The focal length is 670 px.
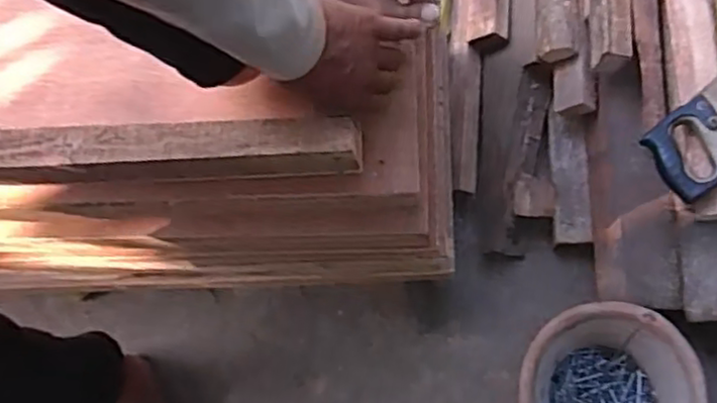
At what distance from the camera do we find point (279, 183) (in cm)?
69.1

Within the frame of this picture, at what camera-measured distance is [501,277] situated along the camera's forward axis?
1093 millimetres

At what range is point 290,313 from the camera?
3.786ft

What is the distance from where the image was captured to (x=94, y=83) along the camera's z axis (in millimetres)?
735

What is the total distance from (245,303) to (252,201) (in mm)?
487

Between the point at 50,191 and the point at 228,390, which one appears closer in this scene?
the point at 50,191

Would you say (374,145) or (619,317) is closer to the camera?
(374,145)

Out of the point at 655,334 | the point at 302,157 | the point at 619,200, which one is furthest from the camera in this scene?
the point at 619,200

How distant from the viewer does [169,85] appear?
71.7 cm

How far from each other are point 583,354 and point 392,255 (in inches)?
15.16

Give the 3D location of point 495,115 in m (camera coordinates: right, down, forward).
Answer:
(0.229, -0.144, 1.117)

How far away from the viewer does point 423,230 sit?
0.74 meters

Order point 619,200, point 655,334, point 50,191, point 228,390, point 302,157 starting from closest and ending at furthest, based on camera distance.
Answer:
point 302,157 < point 50,191 < point 655,334 < point 619,200 < point 228,390

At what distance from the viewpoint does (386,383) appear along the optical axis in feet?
3.63

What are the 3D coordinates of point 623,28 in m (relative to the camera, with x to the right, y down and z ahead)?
(0.389, -0.256, 0.960)

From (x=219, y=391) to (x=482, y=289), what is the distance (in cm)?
45.4

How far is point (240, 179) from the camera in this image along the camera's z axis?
69.1 centimetres

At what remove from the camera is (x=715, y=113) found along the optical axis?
840 millimetres

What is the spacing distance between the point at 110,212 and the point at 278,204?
0.17 meters

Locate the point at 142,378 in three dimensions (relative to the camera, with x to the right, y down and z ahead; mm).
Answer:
(-331, 280, 1123)

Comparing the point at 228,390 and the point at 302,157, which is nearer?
the point at 302,157

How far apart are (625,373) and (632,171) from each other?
0.32 m

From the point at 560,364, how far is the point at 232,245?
529mm
